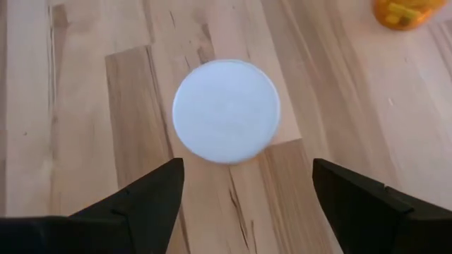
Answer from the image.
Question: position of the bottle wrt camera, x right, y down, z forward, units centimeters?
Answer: (11.3, -7.5, 15.1)

